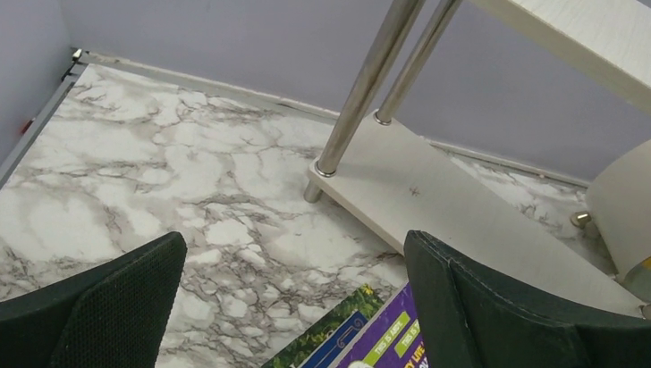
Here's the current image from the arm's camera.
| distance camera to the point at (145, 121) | 55.4 cm |
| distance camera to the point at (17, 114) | 50.4 cm |
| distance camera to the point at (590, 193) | 68.5 cm |
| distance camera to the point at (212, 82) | 64.8 cm |
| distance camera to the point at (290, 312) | 45.2 cm |
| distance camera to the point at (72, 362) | 7.6 cm |
